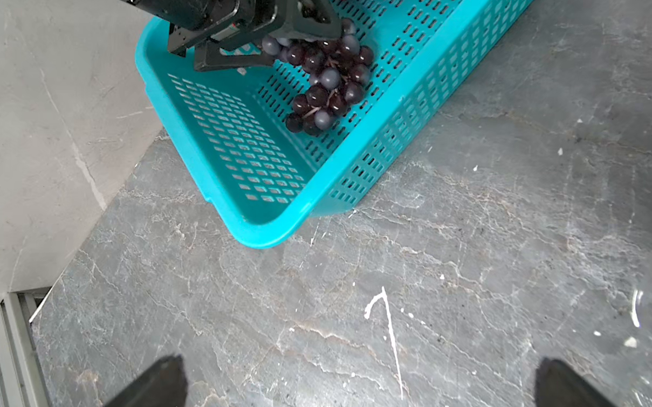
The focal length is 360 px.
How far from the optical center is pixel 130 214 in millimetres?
453

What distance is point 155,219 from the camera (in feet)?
1.409

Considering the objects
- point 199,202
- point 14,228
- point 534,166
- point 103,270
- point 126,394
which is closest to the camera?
point 126,394

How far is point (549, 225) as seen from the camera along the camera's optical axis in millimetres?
229

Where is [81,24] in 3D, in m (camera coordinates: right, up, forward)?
(-0.266, 0.186, 0.417)

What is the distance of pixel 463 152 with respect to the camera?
0.268 metres

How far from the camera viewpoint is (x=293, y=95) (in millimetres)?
363

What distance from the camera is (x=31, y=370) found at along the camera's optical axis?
1.546 feet

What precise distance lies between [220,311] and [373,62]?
253mm

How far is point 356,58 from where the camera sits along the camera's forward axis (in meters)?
0.312

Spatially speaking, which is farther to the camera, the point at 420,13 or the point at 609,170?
the point at 420,13

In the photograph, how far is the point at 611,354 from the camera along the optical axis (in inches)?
7.88

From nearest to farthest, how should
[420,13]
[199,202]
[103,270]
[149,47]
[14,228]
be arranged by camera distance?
[420,13], [149,47], [199,202], [103,270], [14,228]

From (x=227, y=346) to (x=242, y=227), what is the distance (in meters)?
0.157

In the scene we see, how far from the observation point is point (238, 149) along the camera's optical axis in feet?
0.969

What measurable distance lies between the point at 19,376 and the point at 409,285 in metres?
0.480

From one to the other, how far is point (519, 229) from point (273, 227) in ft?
0.537

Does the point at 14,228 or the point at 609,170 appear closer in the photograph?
the point at 609,170

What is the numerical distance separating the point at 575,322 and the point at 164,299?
35.8 cm

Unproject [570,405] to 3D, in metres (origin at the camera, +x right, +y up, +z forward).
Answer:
(0.056, -0.042, 0.080)

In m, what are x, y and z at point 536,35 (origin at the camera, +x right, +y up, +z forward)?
(0.165, 0.122, 0.256)

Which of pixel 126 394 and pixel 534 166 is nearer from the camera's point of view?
pixel 126 394

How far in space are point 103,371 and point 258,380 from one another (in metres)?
0.193
